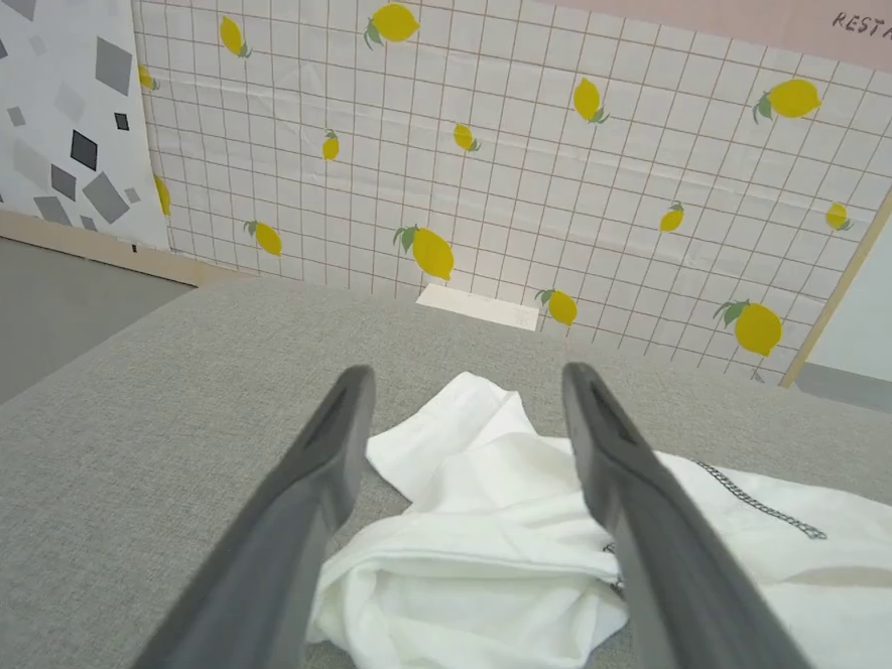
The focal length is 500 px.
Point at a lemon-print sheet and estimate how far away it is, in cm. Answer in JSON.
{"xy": [623, 172], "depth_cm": 78.5}
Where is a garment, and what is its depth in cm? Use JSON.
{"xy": [471, 580], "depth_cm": 18.6}
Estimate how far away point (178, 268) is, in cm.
109.4
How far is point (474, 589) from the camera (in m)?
0.18
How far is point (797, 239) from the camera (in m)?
0.77
